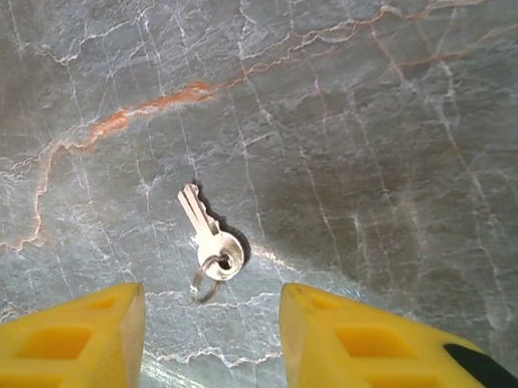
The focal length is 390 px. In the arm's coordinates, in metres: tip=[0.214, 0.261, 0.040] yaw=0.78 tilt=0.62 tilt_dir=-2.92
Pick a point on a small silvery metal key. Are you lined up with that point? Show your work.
Small silvery metal key: pixel (220, 251)
Going straight down, the gripper lands at: (259, 262)
Error right in the picture ≈ -0.013 m
Error up in the picture ≈ 0.000 m
Picture right, in the arm's axes = (cos(yaw), sin(yaw)) = (cos(0.78), sin(0.78)) = (0.711, 0.703)
Picture up, in the arm's axes = (-sin(yaw), cos(yaw)) = (-0.703, 0.711)
Move = error right × picture right + error up × picture up = -0.013 × (0.711, 0.703) + 0.000 × (-0.703, 0.711) = (-0.009, -0.009) m
Target = tip + move = (0.214, 0.261) + (-0.009, -0.009) = (0.205, 0.252) m
Distance to move = √((-0.009)² + (-0.009)²) = 0.013 m
Lined up (within 0.02 m)? 0.013 < 0.02, so yes
